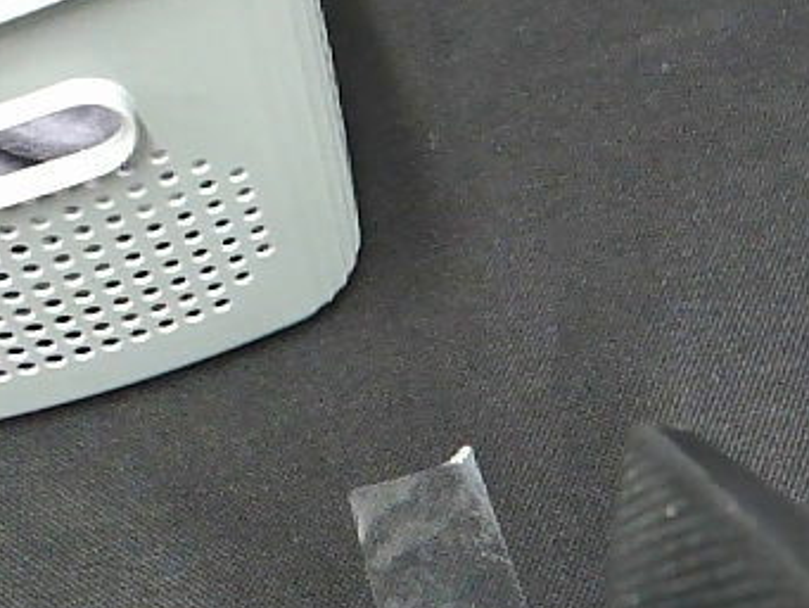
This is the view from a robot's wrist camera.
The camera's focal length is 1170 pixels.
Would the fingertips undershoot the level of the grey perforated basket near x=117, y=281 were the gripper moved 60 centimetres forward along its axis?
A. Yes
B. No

B. No

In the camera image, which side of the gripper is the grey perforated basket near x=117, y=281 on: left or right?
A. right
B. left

B. left

